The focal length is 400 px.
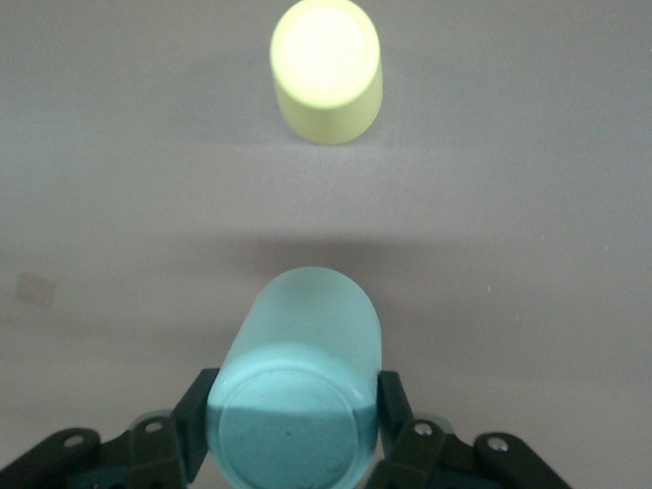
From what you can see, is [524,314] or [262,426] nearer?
[262,426]

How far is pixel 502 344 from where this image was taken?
0.994 feet

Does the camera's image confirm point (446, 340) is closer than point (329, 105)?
No

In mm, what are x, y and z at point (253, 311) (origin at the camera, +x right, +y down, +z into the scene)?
(-32, 27, 165)

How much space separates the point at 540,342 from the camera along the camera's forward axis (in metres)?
0.30

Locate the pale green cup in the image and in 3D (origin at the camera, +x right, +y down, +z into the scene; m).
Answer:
[300, 392], at (-0.009, 0.045, 0.120)

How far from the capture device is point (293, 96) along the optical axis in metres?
0.21

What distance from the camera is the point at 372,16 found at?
0.901ft

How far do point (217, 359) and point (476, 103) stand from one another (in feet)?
0.90

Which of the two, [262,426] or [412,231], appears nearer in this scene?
[262,426]

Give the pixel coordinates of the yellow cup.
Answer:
(326, 69)

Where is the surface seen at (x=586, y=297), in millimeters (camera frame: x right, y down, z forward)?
(195, 39, 296)

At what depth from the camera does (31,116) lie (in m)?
0.29

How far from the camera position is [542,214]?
0.948 feet

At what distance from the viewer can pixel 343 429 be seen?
12.1 centimetres

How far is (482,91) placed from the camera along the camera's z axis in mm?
279

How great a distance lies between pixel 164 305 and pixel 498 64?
0.30m

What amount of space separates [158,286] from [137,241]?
1.50 inches

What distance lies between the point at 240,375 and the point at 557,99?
0.29m
